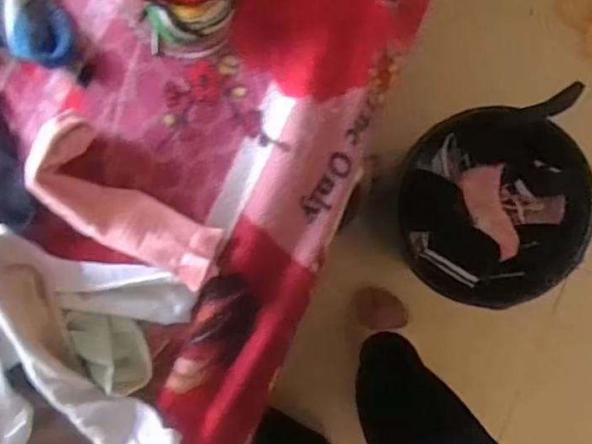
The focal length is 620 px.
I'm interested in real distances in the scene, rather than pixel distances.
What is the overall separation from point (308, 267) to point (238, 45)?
0.216 metres

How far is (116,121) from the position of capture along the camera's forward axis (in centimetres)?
53.9

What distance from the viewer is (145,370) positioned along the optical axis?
554mm

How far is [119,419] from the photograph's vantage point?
539 mm

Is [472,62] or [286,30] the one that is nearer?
[286,30]

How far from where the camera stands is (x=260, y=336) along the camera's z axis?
59.0 cm

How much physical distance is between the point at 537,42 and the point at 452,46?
0.137 m

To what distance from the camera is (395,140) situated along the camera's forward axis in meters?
1.280

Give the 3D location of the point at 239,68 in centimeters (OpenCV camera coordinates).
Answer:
(-5.2, -13.9, 56.5)

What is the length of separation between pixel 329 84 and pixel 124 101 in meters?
0.188

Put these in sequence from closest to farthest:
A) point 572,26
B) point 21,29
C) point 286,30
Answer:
point 21,29
point 286,30
point 572,26

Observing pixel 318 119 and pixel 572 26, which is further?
pixel 572 26

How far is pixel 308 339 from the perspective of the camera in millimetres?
1236

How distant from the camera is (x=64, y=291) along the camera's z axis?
522 mm

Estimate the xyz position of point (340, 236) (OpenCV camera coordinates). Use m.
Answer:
(0.083, 0.028, 1.244)

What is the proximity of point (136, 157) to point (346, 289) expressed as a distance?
0.766m

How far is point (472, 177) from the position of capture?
2.697 feet

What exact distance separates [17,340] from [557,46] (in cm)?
102.2

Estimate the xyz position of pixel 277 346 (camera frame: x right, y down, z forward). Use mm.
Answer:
(-20, 123, 613)

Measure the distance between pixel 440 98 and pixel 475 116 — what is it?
16.22 inches

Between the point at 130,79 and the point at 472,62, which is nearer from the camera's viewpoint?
the point at 130,79

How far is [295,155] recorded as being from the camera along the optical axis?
57.1cm

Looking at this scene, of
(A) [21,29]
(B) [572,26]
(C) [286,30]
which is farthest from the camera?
(B) [572,26]
